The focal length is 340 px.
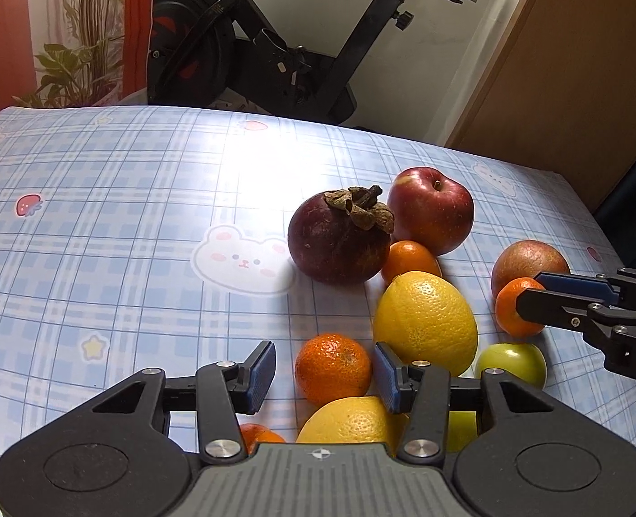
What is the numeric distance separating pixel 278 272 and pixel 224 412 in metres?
0.143

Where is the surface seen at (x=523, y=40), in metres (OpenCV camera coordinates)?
(0.307, -0.335, 0.361)

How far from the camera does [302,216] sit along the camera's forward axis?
0.621 ft

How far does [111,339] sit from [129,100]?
98.4 cm

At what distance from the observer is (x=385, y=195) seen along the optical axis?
0.293m

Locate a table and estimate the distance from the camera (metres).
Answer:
(126, 189), 0.227 metres

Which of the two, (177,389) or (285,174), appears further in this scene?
(285,174)

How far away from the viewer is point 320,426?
12.3 centimetres

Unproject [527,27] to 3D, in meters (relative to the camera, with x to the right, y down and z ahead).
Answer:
(0.309, -0.351, 0.343)

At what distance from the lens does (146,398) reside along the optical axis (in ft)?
0.247

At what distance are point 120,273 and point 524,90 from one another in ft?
1.898

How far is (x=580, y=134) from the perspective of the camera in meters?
0.418

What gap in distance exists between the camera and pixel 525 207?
1.167 feet

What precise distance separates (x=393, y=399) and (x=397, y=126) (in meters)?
1.231

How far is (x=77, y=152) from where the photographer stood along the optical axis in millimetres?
241

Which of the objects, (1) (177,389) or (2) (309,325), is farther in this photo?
(2) (309,325)

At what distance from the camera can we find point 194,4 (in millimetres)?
728

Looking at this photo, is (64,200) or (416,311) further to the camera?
(64,200)
